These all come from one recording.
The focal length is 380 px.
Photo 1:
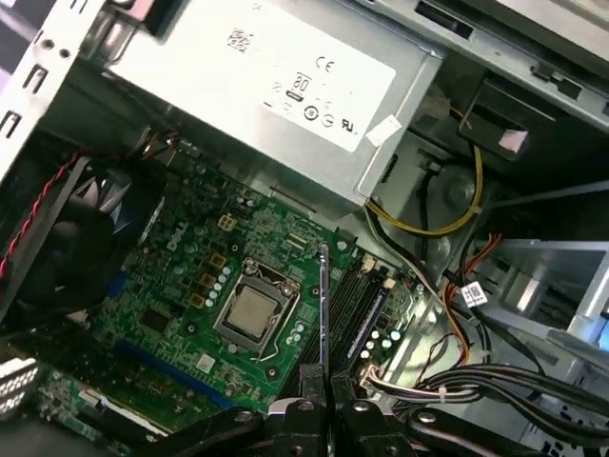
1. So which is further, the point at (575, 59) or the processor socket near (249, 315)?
The processor socket near (249, 315) is farther.
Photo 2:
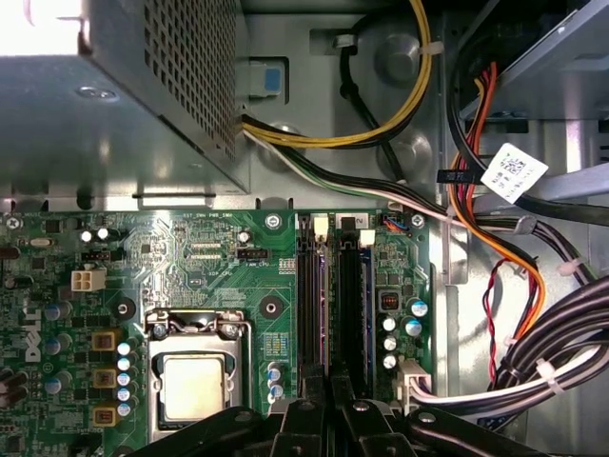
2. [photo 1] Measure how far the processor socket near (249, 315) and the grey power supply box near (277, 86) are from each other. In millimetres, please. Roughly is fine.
They're about 189 mm apart.
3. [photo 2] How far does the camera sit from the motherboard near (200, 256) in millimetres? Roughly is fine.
The motherboard near (200, 256) sits about 190 mm away.
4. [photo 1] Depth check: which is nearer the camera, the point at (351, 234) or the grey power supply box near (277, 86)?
It's the grey power supply box near (277, 86).
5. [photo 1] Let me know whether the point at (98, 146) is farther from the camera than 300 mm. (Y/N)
N
